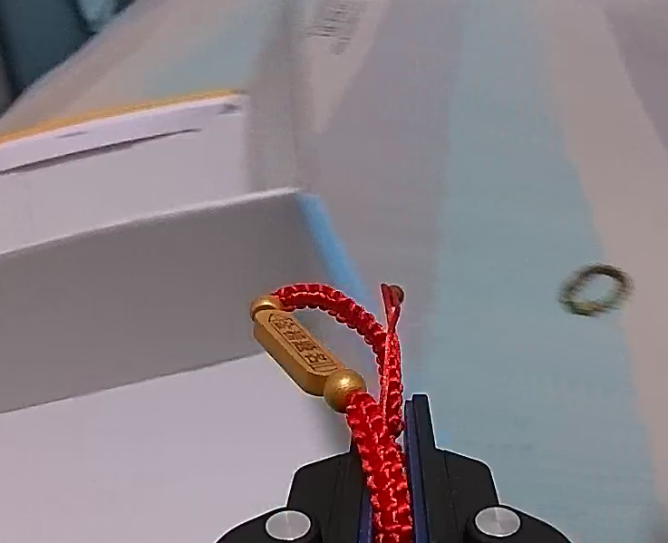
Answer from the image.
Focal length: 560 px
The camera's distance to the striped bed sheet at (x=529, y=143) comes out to 60.4 centimeters.
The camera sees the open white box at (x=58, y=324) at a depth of 29.6 centimeters.
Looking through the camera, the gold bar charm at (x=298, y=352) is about 11.5 centimeters away.
